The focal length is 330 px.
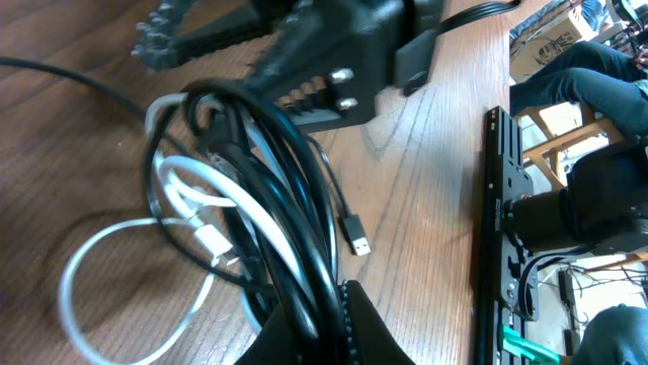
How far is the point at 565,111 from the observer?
174.3 cm

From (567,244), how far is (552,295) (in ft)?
7.727

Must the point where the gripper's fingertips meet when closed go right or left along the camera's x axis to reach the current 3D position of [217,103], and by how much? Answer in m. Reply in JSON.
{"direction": "left", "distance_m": 0.036}

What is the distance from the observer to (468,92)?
0.505 m

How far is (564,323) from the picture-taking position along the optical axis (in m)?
2.153

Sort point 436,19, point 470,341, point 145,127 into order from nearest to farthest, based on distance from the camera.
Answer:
point 436,19 < point 145,127 < point 470,341

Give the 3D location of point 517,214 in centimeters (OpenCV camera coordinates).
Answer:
(21.7, 3.6, 37.0)

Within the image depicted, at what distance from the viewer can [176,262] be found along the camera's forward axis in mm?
201

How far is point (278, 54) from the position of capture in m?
0.107

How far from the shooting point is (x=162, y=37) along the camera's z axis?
14.5 centimetres

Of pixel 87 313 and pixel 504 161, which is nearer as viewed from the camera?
pixel 87 313

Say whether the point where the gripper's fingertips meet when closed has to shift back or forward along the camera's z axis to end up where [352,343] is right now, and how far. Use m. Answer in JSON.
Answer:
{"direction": "back", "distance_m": 0.027}

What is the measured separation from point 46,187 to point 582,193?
41.7cm

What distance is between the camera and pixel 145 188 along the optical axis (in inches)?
8.02

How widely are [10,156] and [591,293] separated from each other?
3.249 m

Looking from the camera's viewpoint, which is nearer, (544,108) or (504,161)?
(504,161)

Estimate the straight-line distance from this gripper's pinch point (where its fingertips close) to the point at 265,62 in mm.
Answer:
77

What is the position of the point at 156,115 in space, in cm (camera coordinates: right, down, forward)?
(-11.3, -4.5, 21.8)

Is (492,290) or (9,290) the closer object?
(9,290)

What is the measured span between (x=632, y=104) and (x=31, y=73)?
191.1 cm

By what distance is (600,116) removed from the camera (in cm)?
149.3

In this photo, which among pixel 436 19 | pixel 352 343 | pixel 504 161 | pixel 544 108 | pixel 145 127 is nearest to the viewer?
pixel 352 343

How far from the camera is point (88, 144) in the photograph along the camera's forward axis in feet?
0.642

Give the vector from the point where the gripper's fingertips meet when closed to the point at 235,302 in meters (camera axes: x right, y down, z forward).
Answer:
(-0.058, 0.044, 0.118)

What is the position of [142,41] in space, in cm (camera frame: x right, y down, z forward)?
(-8.1, -6.2, 14.3)

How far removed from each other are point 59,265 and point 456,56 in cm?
55.5

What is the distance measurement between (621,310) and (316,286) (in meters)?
1.238
